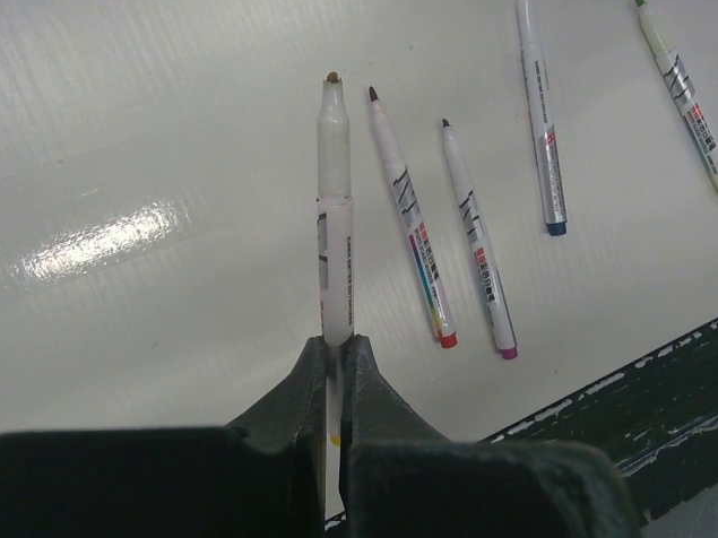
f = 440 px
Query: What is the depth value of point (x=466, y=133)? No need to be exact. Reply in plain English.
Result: The camera is separated from point (x=466, y=133) by 221 mm.
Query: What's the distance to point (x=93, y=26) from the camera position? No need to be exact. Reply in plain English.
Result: The camera sees point (x=93, y=26) at a depth of 177 mm.
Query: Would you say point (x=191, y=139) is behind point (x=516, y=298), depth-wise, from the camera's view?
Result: no
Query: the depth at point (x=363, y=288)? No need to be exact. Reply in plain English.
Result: Relative to the camera, point (x=363, y=288) sits at a depth of 221 mm.
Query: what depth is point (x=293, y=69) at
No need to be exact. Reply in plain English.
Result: The depth at point (x=293, y=69) is 198 mm.
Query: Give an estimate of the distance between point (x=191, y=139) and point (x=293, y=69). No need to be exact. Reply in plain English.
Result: The actual distance between point (x=191, y=139) and point (x=293, y=69) is close to 55 mm.
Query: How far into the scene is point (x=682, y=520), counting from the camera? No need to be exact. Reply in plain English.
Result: Point (x=682, y=520) has a depth from the camera of 298 mm.
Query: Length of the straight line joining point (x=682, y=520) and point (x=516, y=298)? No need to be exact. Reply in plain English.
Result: The estimated distance from point (x=516, y=298) to point (x=682, y=520) is 216 mm.
